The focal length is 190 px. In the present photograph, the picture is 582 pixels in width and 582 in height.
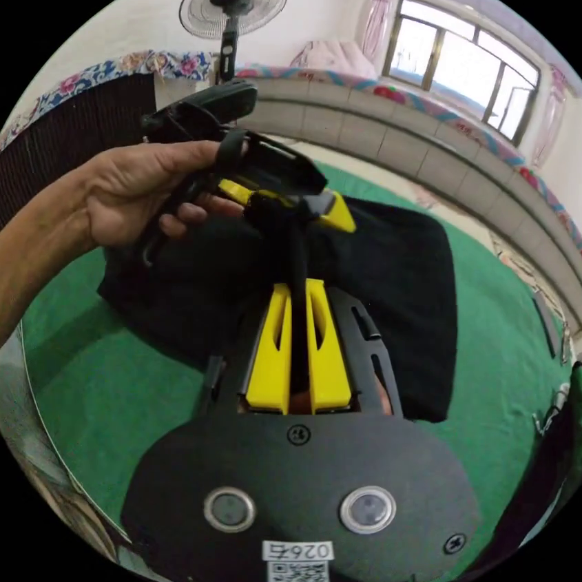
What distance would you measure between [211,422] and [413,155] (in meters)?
1.143

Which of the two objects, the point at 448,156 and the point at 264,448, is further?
the point at 448,156

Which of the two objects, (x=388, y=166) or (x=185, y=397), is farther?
(x=388, y=166)

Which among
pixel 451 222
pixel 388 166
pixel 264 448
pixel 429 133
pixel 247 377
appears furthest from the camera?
pixel 388 166

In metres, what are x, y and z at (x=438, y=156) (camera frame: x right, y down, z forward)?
(0.703, -0.651, 0.616)

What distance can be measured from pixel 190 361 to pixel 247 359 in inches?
5.29

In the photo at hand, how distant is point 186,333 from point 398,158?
44.19 inches

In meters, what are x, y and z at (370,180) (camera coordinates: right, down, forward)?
(0.219, -0.312, 0.457)

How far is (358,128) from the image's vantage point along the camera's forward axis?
28.52 inches

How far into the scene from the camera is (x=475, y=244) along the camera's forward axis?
328 millimetres

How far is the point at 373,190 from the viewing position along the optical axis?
0.386m

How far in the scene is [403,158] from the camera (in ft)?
2.396

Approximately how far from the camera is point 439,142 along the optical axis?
0.563 m

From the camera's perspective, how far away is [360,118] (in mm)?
675

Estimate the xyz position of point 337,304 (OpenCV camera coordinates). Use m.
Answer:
(0.023, 0.007, 0.095)

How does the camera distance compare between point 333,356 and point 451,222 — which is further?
point 451,222

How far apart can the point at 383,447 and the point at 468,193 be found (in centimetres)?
120.2

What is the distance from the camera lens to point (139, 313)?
186mm

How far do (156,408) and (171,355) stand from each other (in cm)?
5.7

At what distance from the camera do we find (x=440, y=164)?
2.101 ft

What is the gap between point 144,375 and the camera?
6.05 inches

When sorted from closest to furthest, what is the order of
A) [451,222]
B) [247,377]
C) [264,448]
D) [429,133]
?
[264,448], [247,377], [451,222], [429,133]

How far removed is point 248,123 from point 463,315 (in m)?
1.405
